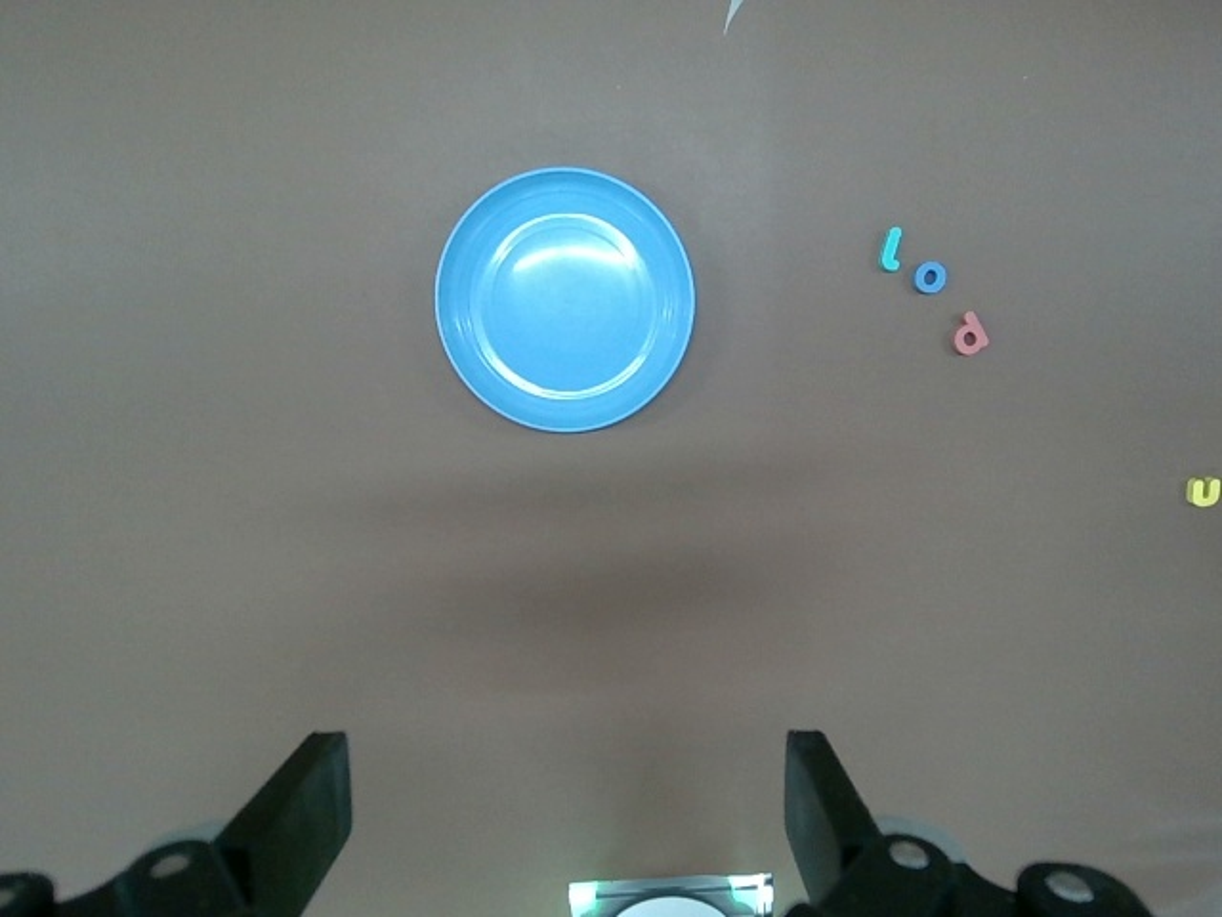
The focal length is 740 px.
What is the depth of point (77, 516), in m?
0.614
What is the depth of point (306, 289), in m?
0.582
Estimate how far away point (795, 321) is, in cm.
59.7
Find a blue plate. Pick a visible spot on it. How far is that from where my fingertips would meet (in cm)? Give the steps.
Where the fingertips would meet: at (570, 746), depth ~ 16.4 cm
Blue plate: at (566, 291), depth ~ 58.2 cm
Forward = object depth - fingertip depth = 58.2 - 16.4 = 41.8 cm
Right of the fingertips ~ -3.0 cm
Down from the fingertips ~ -20.0 cm
Distance = sqrt(forward**2 + right**2 + down**2) = sqrt(41.8**2 + (-3.0)**2 + (-20.0)**2) = 46.4 cm
